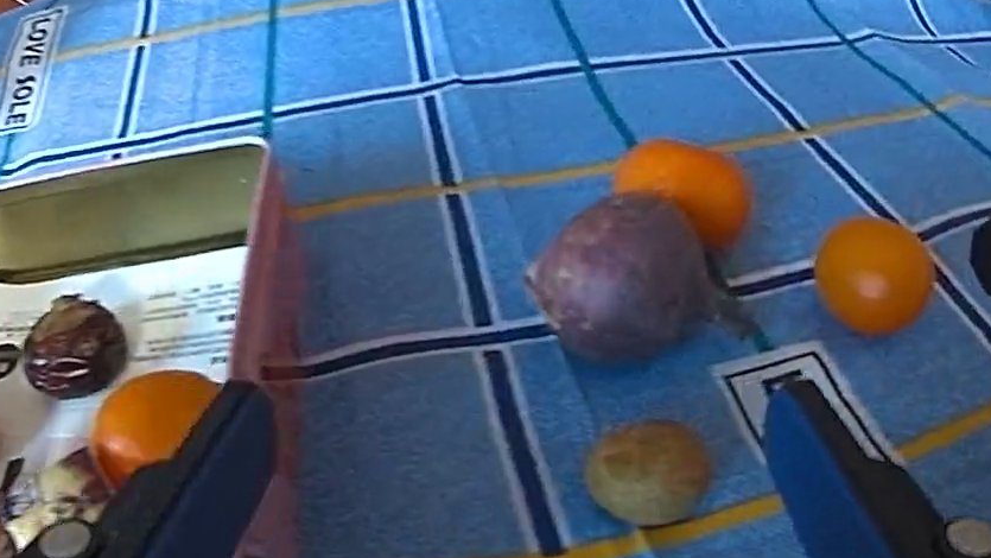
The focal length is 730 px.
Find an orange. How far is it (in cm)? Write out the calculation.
Pixel: (700, 181)
Edges: (632, 150), (747, 220)
Size in pixels = √((747 − 632)² + (220 − 150)²) = 135 px
True size ≈ 4.4 cm
Distance = focal length × true size ÷ size in pixels = 730 × 4.4 ÷ 135 = 23.8 cm
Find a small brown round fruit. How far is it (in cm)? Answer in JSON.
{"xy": [647, 475], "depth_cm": 15.4}
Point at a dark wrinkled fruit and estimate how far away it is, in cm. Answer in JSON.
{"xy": [74, 347], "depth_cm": 18.6}
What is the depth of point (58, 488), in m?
0.134
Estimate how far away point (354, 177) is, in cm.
29.0
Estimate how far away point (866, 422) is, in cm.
17.8
